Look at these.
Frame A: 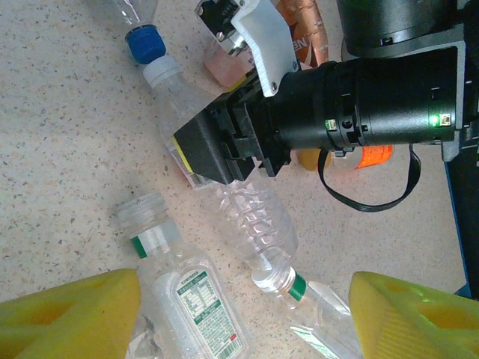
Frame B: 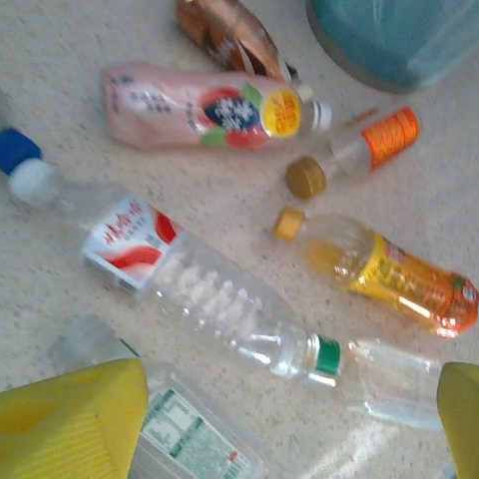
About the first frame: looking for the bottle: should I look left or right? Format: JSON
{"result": "right"}
